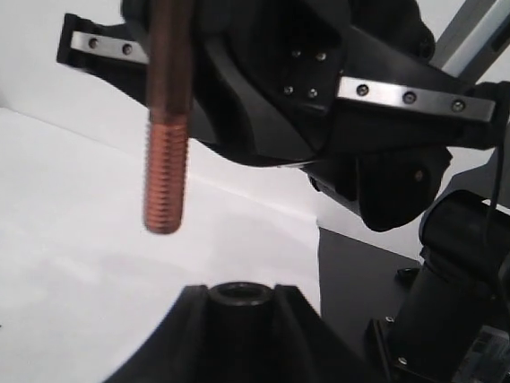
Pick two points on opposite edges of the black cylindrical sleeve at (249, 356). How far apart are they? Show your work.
Real size ~ 1.5 cm
Edges: (208, 356), (272, 356)
Size in the image = 272 - 208 = 64 px
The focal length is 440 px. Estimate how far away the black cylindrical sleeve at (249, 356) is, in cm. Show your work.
Depth = focal length * real size / size in the image = 440 * 1.5 / 64 = 10.3 cm
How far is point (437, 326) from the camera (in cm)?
37.9
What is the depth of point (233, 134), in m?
0.156
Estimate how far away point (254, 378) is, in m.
0.099
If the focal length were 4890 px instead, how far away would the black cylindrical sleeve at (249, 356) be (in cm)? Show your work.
Depth = focal length * real size / size in the image = 4890 * 1.5 / 64 = 114.6 cm
